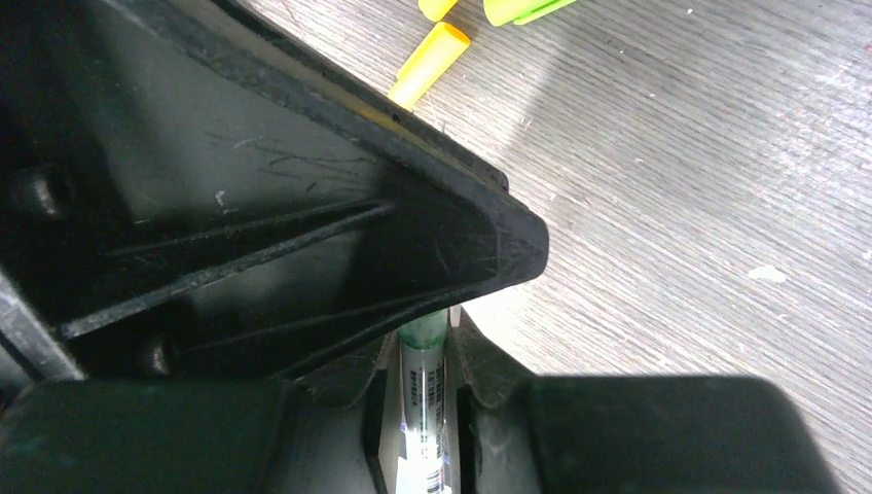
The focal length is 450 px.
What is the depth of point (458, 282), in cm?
8.5
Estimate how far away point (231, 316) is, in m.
0.076
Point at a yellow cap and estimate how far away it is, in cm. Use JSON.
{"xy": [437, 51], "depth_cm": 16.8}
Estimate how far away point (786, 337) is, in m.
0.171
